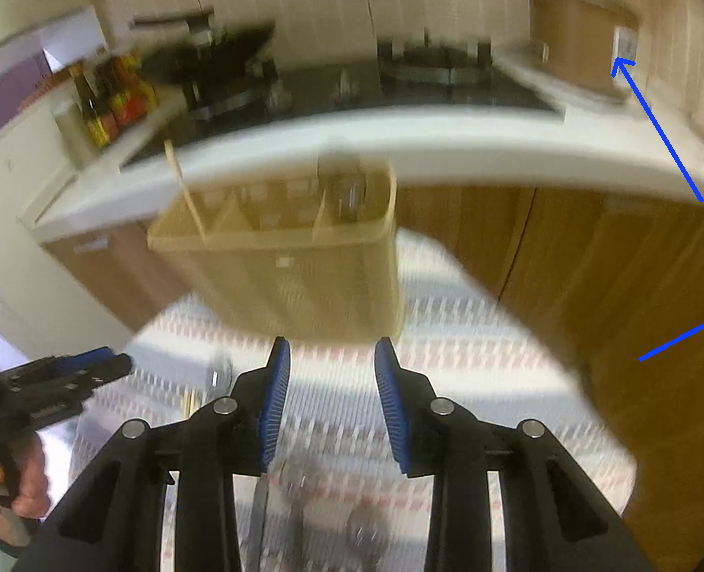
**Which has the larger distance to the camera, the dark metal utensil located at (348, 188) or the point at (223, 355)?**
point at (223, 355)

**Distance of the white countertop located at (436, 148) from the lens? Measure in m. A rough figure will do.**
0.29

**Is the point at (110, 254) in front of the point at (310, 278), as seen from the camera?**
Nope.

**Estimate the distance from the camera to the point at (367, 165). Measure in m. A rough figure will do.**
0.19

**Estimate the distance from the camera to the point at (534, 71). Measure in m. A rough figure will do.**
0.47

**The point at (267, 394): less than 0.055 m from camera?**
Nope.

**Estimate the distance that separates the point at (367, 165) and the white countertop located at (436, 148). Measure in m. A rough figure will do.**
0.14

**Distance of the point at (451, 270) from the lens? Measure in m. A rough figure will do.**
0.32

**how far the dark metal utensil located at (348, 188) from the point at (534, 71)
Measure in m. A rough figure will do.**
0.62

